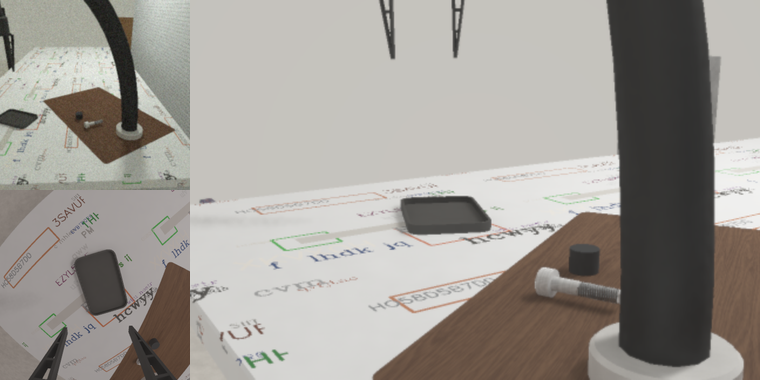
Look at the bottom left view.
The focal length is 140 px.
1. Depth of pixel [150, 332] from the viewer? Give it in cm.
37 centimeters
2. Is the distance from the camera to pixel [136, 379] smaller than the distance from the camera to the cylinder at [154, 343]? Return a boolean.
false
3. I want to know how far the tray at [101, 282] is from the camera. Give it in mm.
326 millimeters
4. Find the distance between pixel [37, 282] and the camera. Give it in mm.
323 millimeters
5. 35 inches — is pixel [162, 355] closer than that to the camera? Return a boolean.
true
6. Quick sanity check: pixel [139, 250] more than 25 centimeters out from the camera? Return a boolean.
true
